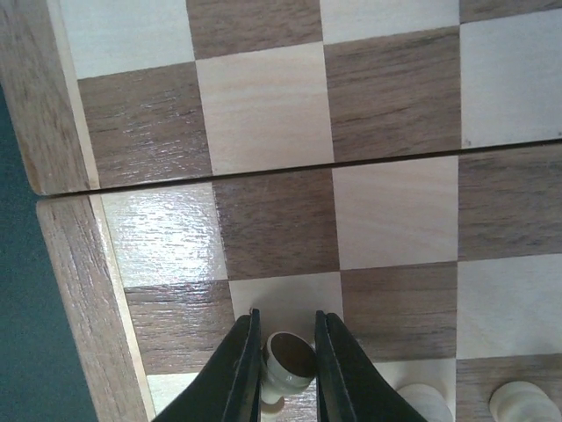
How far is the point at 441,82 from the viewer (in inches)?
3.12

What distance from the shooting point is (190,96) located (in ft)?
0.276

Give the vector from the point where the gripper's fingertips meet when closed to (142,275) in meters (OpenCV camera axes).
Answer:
(-0.041, -0.015, 0.001)

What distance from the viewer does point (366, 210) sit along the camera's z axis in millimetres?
88

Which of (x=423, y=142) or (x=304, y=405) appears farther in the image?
(x=304, y=405)

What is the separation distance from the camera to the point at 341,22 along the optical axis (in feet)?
0.256

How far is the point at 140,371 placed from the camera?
4.11 inches

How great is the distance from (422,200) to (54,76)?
0.320ft

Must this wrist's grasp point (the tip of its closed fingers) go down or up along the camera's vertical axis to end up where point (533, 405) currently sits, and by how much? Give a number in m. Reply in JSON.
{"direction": "down", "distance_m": 0.018}

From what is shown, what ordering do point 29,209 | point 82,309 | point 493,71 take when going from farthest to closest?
point 29,209, point 82,309, point 493,71

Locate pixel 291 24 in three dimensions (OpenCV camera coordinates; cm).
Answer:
(0.3, -4.3, 7.9)

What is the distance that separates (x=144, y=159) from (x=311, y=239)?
4.8 centimetres

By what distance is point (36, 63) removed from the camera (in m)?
0.085

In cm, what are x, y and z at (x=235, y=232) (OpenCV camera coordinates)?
(-1.1, 0.5, 9.1)

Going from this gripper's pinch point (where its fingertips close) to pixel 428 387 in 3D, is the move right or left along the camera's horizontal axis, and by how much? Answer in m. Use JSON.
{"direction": "right", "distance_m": 0.041}

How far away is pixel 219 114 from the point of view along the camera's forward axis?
0.085 metres

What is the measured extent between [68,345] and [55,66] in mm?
105

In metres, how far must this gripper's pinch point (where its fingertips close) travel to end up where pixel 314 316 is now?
0.009

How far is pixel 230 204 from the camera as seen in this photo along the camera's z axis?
90mm

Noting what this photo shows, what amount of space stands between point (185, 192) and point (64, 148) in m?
0.034

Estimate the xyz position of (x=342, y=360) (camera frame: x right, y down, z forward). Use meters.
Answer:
(0.012, 0.028, 0.064)

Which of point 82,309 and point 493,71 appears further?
point 82,309

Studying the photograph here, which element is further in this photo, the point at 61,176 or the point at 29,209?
the point at 29,209

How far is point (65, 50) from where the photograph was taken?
84 millimetres

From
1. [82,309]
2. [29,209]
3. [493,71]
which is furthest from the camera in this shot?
[29,209]

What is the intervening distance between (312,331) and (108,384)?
0.067 metres
